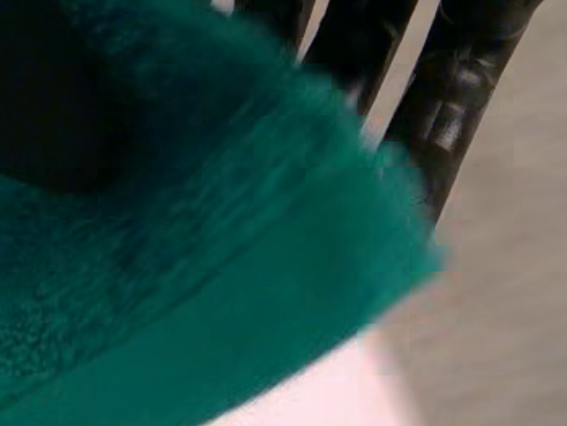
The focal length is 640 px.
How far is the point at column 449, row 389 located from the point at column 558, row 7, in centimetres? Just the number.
36.1

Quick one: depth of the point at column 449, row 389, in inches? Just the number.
26.0

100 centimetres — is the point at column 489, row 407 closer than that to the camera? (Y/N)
Y

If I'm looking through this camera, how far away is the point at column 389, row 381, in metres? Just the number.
0.663

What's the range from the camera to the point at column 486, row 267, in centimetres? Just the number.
61.6

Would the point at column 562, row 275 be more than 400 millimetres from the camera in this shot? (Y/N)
Y

